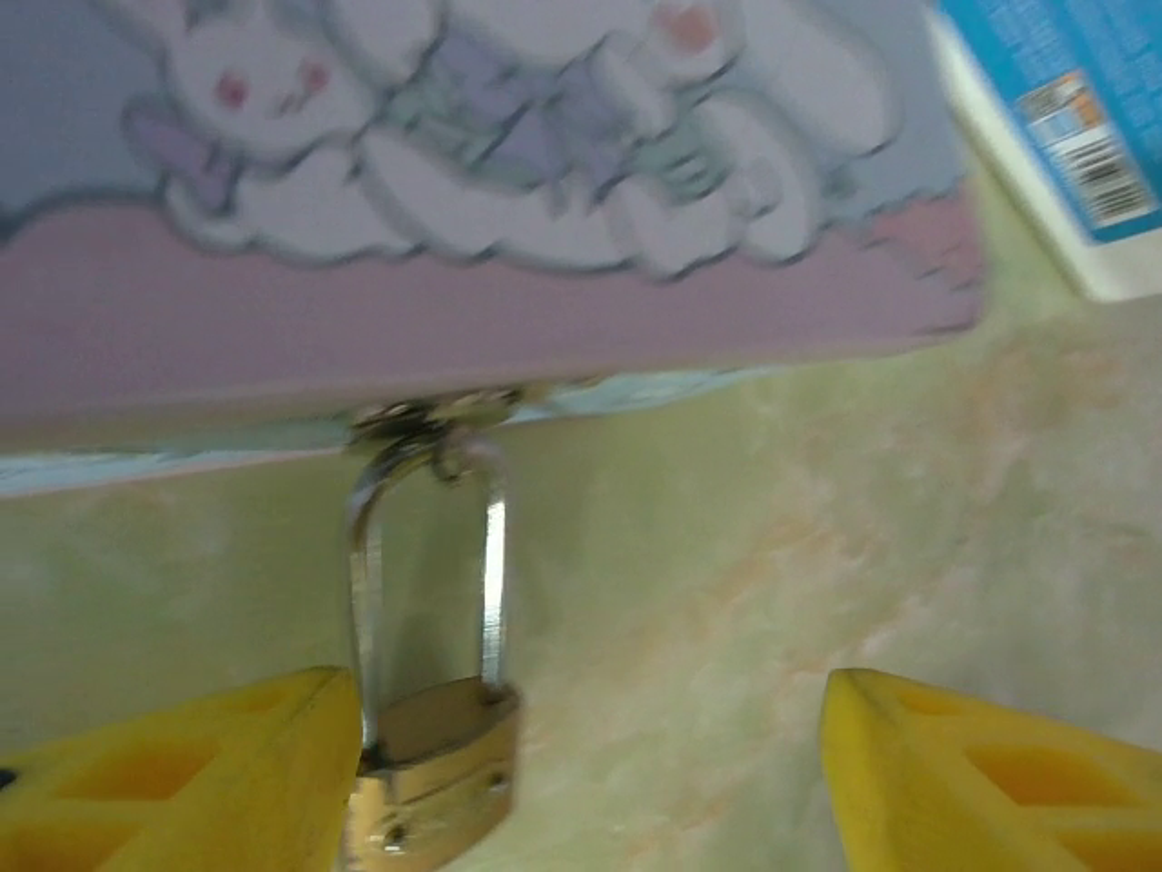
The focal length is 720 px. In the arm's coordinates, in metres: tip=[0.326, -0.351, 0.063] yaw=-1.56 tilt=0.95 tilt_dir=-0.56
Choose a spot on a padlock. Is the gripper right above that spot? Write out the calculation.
Padlock: at (438, 771)
Going straight down, the gripper lands at: (441, 645)
Gap right in the picture ≈ -0.009 m
Gap up in the picture ≈ -0.017 m
Picture right, in the arm's axes = (cos(yaw), sin(yaw)) = (cos(-1.56), sin(-1.56)) = (0.011, -1.000)
Picture up, in the arm's axes = (-sin(yaw), cos(yaw)) = (1.000, 0.011)
Move = gap right × picture right + gap up × picture up = -0.009 × (0.011, -1.000) + (-0.017) × (1.000, 0.011) = (-0.017, 0.009) m
New position = tip + move = (0.326, -0.351) + (-0.017, 0.009) = (0.309, -0.342) m
Length of the move = √((-0.017)² + 0.009²) = 0.019 m
Lined up (within 0.02 m)? 0.019 < 0.02, so yes
